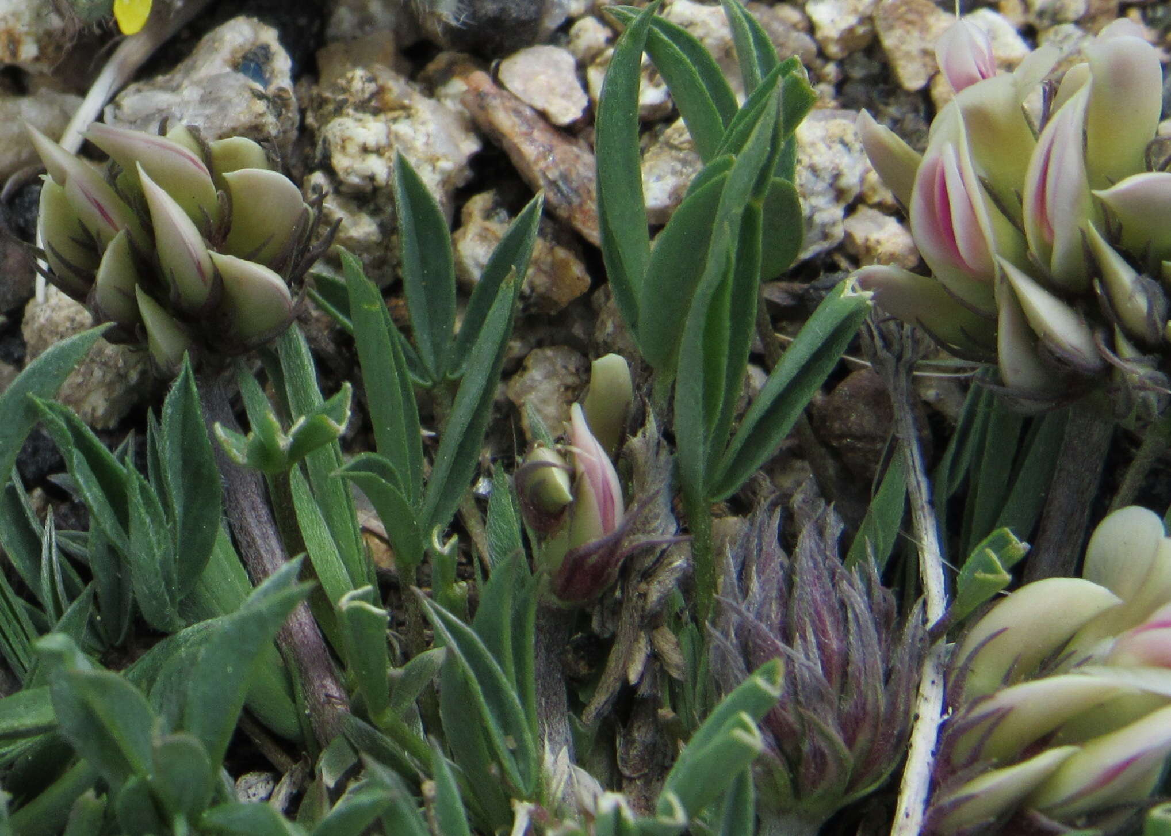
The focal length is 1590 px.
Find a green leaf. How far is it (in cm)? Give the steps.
Location: (469, 415)
Edge pixels: (429, 531), (513, 277)
Apparent span = sqrt((513 - 429)**2 + (531 - 277)**2) = 268 px
Physical span ~ 1.6 cm
Depth = focal length * physical span / apparent span = 1590 * 1.6 / 268 = 9.5 cm
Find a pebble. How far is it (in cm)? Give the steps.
Location: (369, 156)
Edge pixels: (367, 273), (395, 74)
Apparent span = sqrt((395 - 367)**2 + (273 - 74)**2) = 201 px
Physical span ~ 1.4 cm
Depth = focal length * physical span / apparent span = 1590 * 1.4 / 201 = 11.1 cm
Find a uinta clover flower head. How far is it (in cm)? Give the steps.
Location: (819, 663)
Edge pixels: (800, 494), (840, 806)
Apparent span = sqrt((840 - 800)**2 + (806 - 494)**2) = 315 px
Physical span ~ 1.7 cm
Depth = focal length * physical span / apparent span = 1590 * 1.7 / 315 = 8.6 cm
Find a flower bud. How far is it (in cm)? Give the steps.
Location: (1060, 194)
Edge pixels: (1057, 286), (1067, 80)
Apparent span = sqrt((1067 - 1057)**2 + (286 - 80)**2) = 206 px
Physical span ~ 1.2 cm
Depth = focal length * physical span / apparent span = 1590 * 1.2 / 206 = 9.3 cm
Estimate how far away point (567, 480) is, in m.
0.089
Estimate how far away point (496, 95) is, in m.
0.116
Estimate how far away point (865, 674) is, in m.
0.087
